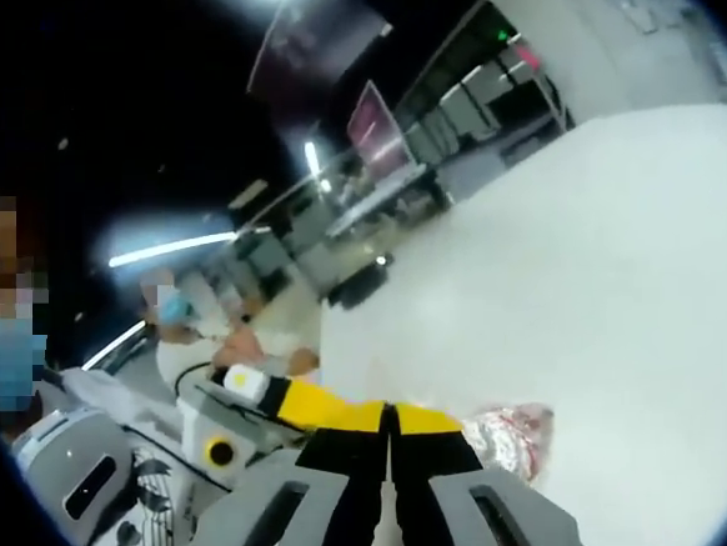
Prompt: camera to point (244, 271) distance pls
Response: 4809 mm.

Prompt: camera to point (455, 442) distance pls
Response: 71 mm.

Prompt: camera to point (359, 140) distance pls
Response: 788 mm.

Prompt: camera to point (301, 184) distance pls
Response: 4543 mm.

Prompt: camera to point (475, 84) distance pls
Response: 2842 mm.

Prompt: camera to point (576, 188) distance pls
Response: 302 mm.

